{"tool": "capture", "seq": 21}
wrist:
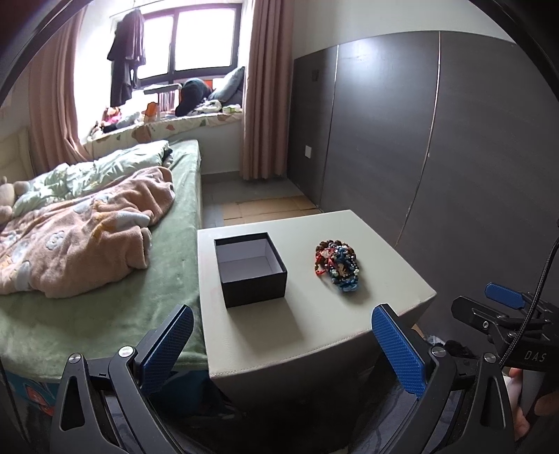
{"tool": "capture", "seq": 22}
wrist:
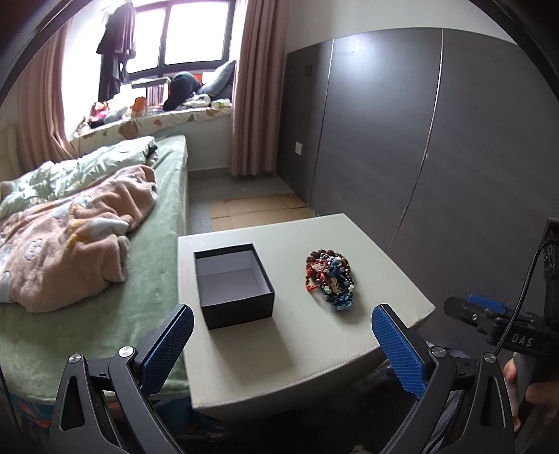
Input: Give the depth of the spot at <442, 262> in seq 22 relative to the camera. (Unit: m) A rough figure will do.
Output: Estimated at 0.61 m.
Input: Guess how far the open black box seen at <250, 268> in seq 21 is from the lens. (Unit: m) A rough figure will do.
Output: Its depth is about 0.41 m.
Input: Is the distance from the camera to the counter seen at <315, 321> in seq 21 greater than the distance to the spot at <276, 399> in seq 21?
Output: No.
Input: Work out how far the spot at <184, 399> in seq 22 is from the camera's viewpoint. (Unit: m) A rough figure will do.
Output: Close to 0.21 m.
